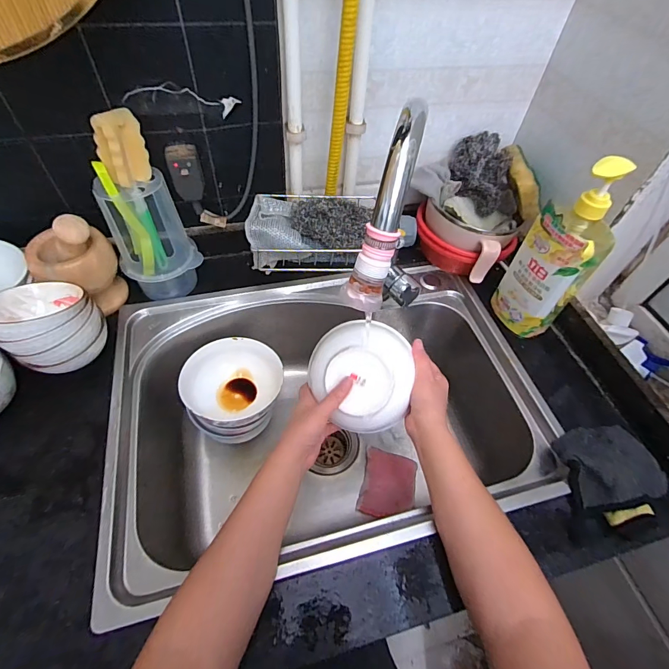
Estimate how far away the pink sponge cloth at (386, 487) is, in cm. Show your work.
Endpoints: (391, 452), (378, 519)
Real span ≈ 11.3 cm
Span in pixels = √((391 - 378)² + (519 - 452)²) = 68 px
Focal length ≈ 380 px
Depth = focal length · real span / span in pixels = 380 · 11.3 / 68 = 63.1 cm
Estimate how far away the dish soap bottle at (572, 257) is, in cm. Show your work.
Endpoints: (630, 160), (505, 326)
Real span ≈ 28.7 cm
Span in pixels = √((630 - 505)² + (326 - 160)²) = 208 px
Depth = focal length · real span / span in pixels = 380 · 28.7 / 208 = 52.4 cm
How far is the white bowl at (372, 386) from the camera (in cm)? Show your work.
Endpoints: (361, 319), (361, 433)
Real span ≈ 14.7 cm
Span in pixels = 433 - 319 = 114 px
Depth = focal length · real span / span in pixels = 380 · 14.7 / 114 = 49.0 cm
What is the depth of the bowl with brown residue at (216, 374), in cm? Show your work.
Endpoints: (177, 379), (282, 379)
Real span ≈ 17.0 cm
Span in pixels = 282 - 177 = 105 px
Depth = focal length · real span / span in pixels = 380 · 17.0 / 105 = 61.5 cm
